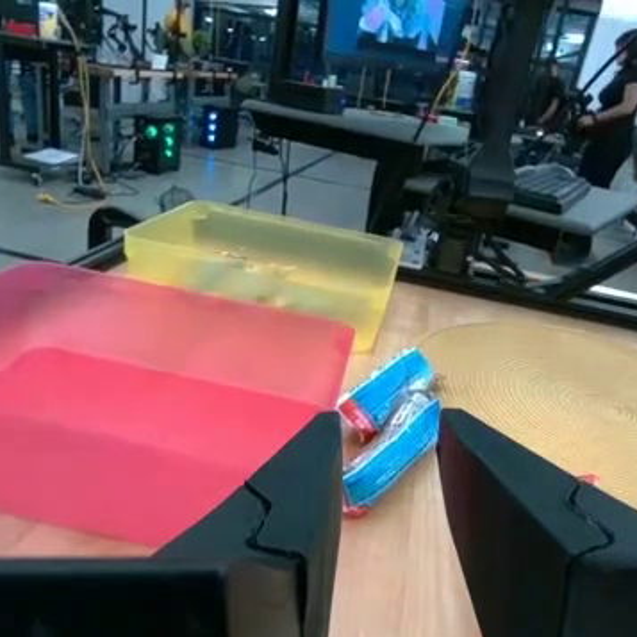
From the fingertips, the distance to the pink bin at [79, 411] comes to 333mm.
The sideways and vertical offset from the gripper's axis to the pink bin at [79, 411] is 182mm to the left and 130mm down.
